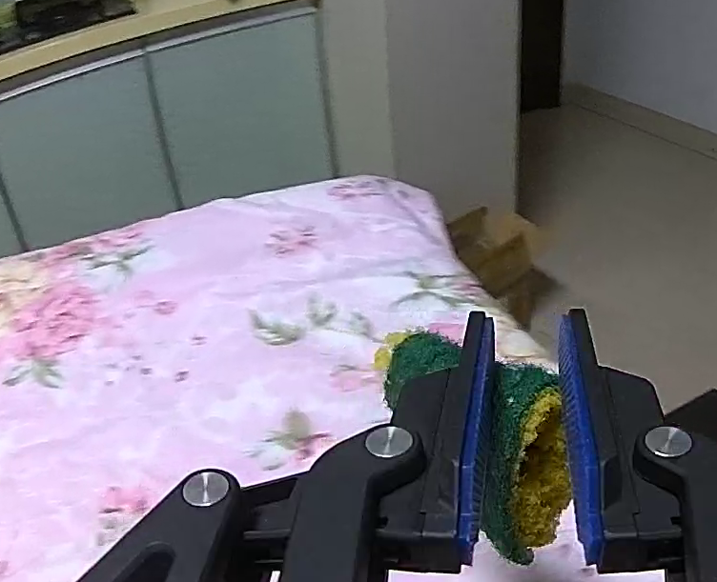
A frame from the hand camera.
Q: depth of the cardboard box @ (506, 250)
A: 117.7 cm
Q: How much distance separates the camera from the pink floral tablecloth @ (42, 364)?
A: 38.5 cm
Q: What distance separates the kitchen counter @ (71, 51) from the camera?
A: 95.5 cm
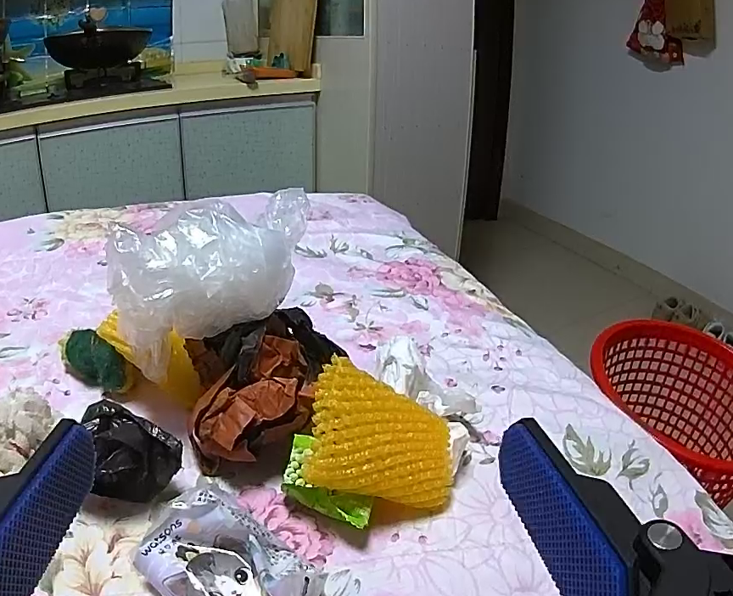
Q: depth of the cat-printed packet @ (231, 582)
A: 18.1 cm
Q: How much distance separates the camera from the spot at pixel (316, 283)?
A: 46.4 cm
Q: What distance separates the green wrapper @ (328, 497) from the camera?
A: 23.2 cm
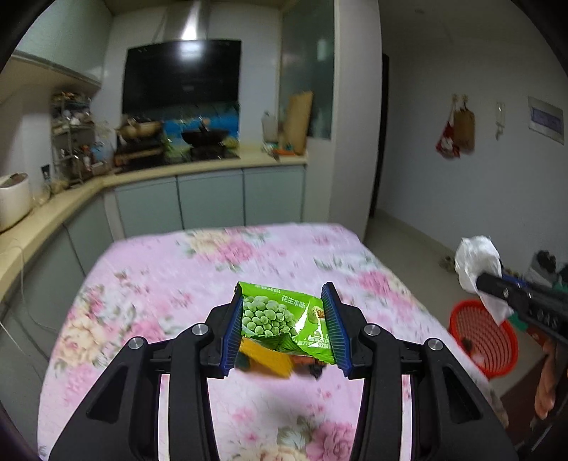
Q: depth of the spot at pixel (305, 211)
A: 137.7 cm
Q: How much distance separates the camera from the pink flowered table @ (149, 284)?
A: 34.7 cm
Q: What distance separates the spot at pixel (190, 321) from the camera?
A: 29.3 cm
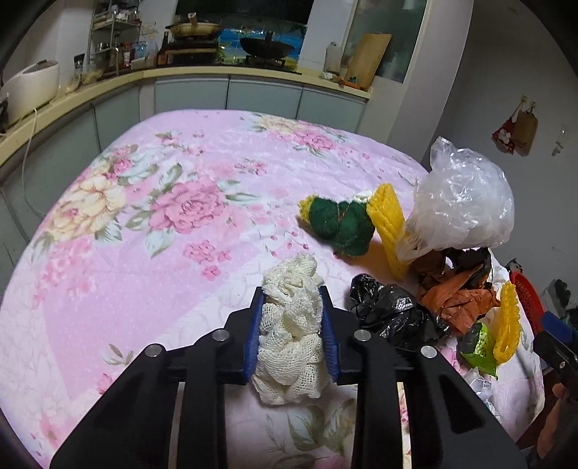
Q: depth of the green scrubber @ (339, 224)
A: 18.1 cm
Q: How much distance separates the camera from the black bag @ (390, 310)?
A: 11.0 cm
Q: What distance separates the pink cloth @ (152, 260) from the camera?
A: 14.4 cm
